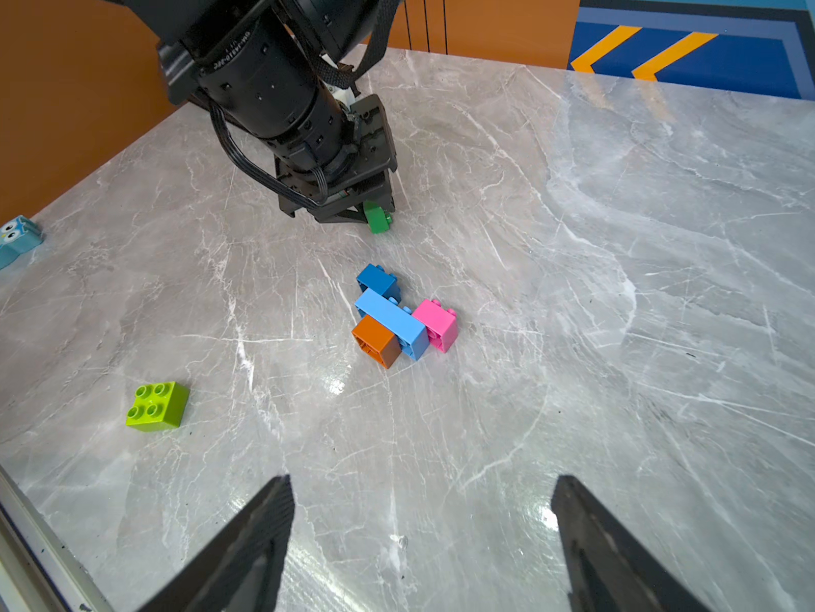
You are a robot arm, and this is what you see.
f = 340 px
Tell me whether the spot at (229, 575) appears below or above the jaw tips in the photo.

Below

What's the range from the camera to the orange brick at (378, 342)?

26.9 cm

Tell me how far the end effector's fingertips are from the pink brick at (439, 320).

18.2 cm

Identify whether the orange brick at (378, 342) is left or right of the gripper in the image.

Left

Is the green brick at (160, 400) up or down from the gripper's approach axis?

Down

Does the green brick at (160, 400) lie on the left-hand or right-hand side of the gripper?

Left

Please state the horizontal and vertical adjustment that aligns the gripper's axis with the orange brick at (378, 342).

3.8 cm to the left, 6.1 cm down

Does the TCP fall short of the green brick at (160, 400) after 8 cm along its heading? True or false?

True

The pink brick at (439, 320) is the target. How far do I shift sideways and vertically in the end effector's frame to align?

1.0 cm to the right, 4.8 cm down

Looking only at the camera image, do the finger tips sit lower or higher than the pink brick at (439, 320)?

Lower

